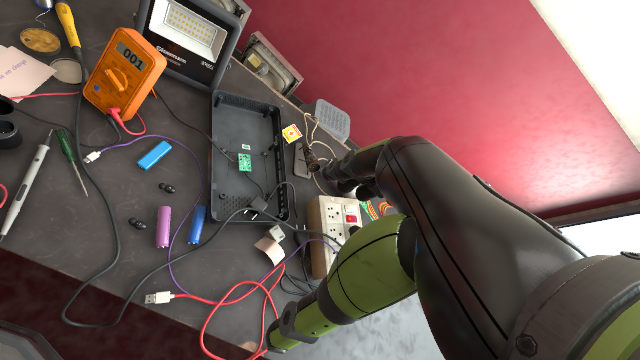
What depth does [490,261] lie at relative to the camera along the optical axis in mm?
69

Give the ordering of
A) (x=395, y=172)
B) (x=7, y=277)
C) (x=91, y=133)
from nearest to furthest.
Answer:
(x=395, y=172) < (x=91, y=133) < (x=7, y=277)

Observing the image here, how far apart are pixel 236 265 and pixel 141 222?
0.169 m

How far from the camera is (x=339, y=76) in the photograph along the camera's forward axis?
1550 mm

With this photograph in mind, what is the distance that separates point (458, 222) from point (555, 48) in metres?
1.509

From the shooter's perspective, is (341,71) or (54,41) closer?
(54,41)

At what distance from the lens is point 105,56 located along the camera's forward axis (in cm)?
42.3

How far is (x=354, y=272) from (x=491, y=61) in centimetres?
148.7

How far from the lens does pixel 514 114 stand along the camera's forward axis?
141.0 cm

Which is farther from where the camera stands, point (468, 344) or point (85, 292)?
point (85, 292)

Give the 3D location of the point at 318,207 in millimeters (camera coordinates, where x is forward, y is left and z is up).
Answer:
(594, 3, -58)

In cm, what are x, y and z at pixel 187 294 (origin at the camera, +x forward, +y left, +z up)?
(44.4, 20.9, -18.0)

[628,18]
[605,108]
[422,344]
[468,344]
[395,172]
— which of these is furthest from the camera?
[605,108]

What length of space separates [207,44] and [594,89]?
61.96 inches

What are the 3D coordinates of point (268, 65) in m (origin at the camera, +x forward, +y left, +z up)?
(1.401, 0.256, 0.569)

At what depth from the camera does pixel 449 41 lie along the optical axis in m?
1.246

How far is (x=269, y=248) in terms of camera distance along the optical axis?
0.527m

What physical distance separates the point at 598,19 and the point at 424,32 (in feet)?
1.994

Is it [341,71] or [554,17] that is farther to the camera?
[341,71]

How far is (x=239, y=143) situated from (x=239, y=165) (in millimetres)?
61

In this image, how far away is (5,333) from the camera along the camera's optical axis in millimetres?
663

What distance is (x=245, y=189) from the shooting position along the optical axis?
0.566 meters

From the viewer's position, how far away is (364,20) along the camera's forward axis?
128.8 cm
